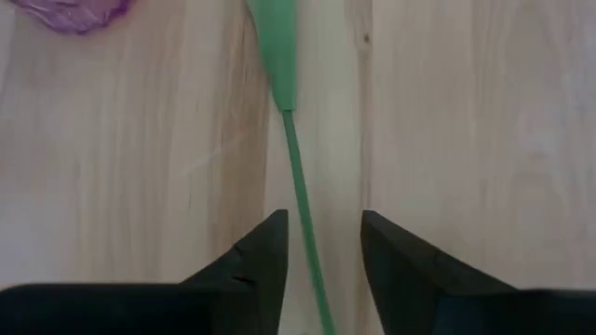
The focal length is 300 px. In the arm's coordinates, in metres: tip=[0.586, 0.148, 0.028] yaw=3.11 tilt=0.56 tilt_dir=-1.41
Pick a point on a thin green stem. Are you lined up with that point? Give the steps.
Thin green stem: pixel (296, 167)
Going straight down, the gripper lands at: (329, 221)
Offset right in the image: about -0.014 m
Offset up in the image: about 0.024 m
Image right, in the arm's axes = (cos(yaw), sin(yaw)) = (cos(3.11), sin(3.11)) = (-1.000, 0.032)
Image up, in the arm's axes = (-sin(yaw), cos(yaw)) = (-0.032, -1.000)
Move = offset right * image right + offset up * image up = -0.014 * (-1.000, 0.032) + 0.024 * (-0.032, -1.000) = (0.013, -0.024) m
Target = tip + move = (0.586, 0.148) + (0.013, -0.024) = (0.599, 0.124) m
Distance to move = sqrt(0.013^2 + (-0.024)^2) = 0.027 m
Lined up (within 0.02 m)? 0.027 >= 0.02, so no
